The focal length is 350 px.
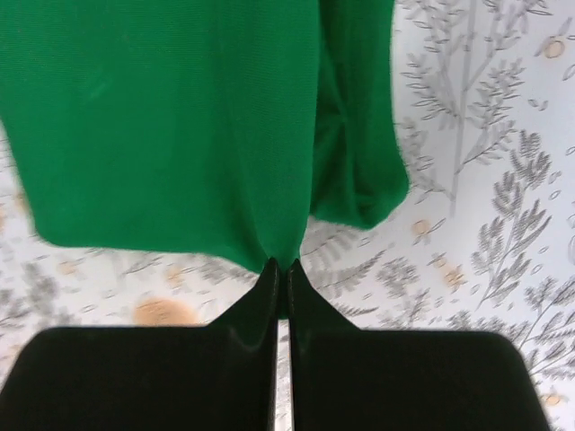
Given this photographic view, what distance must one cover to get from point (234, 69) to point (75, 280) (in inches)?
7.53

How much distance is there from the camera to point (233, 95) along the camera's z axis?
15.7 centimetres

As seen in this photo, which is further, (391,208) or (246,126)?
(391,208)

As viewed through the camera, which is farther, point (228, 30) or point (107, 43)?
point (107, 43)

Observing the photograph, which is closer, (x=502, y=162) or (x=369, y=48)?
(x=369, y=48)

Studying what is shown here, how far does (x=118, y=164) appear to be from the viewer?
0.201 m

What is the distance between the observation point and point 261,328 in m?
0.077

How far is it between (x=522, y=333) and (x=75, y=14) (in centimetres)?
31.6

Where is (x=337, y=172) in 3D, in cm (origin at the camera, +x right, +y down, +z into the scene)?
(2.7, -2.5, 19.1)

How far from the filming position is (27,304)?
0.260 meters

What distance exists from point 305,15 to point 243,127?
0.053 metres

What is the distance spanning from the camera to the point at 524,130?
18.2cm

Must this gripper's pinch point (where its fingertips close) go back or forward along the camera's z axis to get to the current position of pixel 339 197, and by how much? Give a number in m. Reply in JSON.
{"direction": "forward", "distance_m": 0.045}

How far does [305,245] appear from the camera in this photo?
0.219 m

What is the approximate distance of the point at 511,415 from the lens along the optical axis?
29 millimetres

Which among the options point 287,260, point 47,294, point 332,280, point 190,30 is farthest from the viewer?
point 47,294

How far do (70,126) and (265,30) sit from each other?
12.5cm

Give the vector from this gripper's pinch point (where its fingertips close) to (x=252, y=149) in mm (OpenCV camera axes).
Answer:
(-15, -50, 9)

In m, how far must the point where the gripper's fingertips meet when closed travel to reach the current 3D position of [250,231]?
0.060

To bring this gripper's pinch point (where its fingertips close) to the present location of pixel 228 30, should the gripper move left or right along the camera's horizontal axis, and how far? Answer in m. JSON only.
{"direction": "left", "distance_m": 0.024}

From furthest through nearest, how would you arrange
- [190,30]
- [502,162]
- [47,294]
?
[47,294], [502,162], [190,30]

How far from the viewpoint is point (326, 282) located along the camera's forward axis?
22.9cm

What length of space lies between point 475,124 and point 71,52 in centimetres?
21.0

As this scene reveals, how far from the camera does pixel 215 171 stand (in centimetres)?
19.7

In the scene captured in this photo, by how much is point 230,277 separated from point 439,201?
0.138 m

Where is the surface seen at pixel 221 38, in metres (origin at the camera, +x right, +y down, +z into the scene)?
(-0.029, -0.080, 0.155)

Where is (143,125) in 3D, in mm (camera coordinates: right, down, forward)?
(-78, -51, 190)
